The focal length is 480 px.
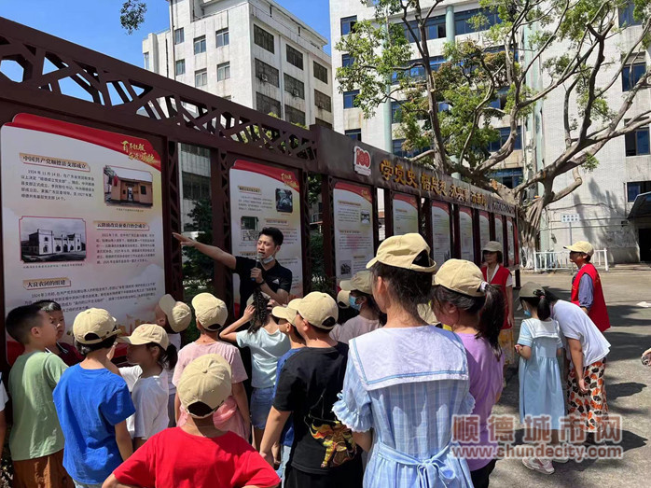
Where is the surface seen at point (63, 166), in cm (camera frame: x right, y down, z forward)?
(-181, -53, 332)

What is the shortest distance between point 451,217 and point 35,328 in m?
9.23

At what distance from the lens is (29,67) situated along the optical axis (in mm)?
3123

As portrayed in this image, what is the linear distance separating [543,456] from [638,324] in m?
7.83

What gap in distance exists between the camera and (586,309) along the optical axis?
5496mm

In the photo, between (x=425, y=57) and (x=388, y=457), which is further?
(x=425, y=57)

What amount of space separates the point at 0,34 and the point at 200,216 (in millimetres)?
13739

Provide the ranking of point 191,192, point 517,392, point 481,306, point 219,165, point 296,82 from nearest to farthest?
point 481,306 → point 219,165 → point 517,392 → point 191,192 → point 296,82

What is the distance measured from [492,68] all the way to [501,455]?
19.5m

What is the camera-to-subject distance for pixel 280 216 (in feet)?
17.8

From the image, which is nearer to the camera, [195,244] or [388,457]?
[388,457]

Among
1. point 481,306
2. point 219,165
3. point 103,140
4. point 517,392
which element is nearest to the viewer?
point 481,306

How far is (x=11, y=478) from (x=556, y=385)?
397cm

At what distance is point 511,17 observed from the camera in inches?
555

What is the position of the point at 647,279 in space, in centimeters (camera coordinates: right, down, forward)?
(1326, 146, 1980)

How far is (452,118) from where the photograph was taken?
2369 centimetres

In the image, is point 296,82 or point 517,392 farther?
point 296,82

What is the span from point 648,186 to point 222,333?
31.4 metres

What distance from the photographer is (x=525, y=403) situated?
3.94 meters

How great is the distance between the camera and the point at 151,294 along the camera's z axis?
3.96 metres

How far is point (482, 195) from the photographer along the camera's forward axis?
13188 mm

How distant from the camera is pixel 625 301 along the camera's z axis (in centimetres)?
1368

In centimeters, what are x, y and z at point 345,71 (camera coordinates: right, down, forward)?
(67, -576, 1605)
